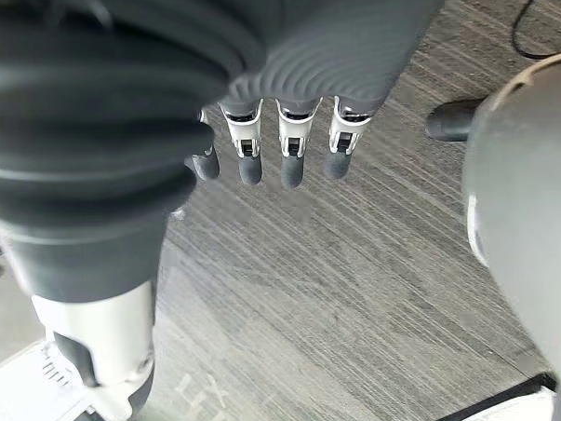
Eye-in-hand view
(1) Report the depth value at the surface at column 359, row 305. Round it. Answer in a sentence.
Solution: The camera is 0.82 m from the surface at column 359, row 305.
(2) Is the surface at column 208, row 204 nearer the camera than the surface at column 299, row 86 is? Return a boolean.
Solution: False
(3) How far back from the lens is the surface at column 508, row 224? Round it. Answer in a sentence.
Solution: It's about 0.16 m away.
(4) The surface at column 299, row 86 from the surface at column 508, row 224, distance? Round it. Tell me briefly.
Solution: About 0.13 m, straight-line.
